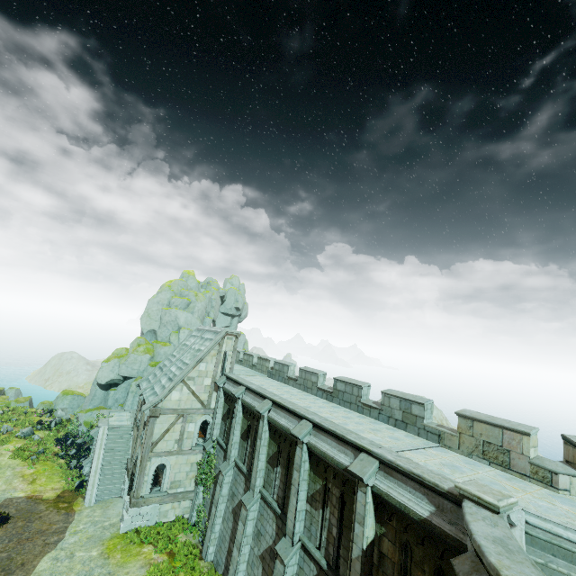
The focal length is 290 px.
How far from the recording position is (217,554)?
16.5 m

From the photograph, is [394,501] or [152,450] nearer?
[394,501]

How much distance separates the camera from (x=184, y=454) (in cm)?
2062

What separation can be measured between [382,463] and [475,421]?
160 inches

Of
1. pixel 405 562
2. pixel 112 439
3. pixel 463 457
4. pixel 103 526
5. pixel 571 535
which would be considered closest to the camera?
pixel 571 535

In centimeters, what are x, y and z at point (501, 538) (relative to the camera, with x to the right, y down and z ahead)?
(408, 479, 550)

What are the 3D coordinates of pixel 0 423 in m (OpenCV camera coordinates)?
(-28.88, 13.60, 28.92)

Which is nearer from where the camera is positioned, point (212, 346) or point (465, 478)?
point (465, 478)

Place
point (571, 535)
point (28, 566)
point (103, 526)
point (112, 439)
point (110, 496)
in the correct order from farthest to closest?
point (112, 439)
point (110, 496)
point (103, 526)
point (28, 566)
point (571, 535)

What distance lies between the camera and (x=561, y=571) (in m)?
5.79

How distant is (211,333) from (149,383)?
6.79 metres

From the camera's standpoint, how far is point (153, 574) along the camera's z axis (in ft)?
49.2

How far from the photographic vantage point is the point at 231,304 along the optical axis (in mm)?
55719

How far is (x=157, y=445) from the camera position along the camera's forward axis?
19.8 meters

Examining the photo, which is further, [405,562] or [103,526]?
[103,526]

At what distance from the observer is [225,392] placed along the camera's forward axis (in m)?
21.7

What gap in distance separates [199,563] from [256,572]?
16.4ft

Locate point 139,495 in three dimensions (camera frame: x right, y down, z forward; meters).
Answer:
(-9.77, 13.69, 19.00)

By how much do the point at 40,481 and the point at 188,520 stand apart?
12.7m

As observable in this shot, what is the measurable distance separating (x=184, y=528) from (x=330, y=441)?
1499 cm

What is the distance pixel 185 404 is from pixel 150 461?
4.03 meters

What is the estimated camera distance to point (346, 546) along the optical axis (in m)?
9.80

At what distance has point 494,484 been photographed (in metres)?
8.33
